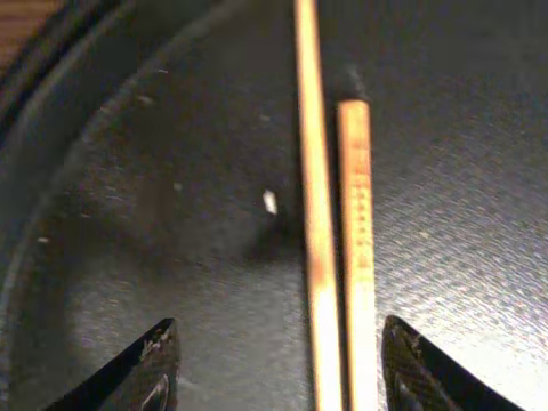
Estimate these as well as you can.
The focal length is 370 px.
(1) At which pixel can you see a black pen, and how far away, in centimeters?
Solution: I can't answer that: there isn't a black pen in the photo.
(2) For the log: distance between the point at (160, 27) and the finely textured black round tray at (512, 206), in centimeters?
Solution: 12.3 centimeters
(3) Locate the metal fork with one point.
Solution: I can't tell, because I don't see any metal fork.
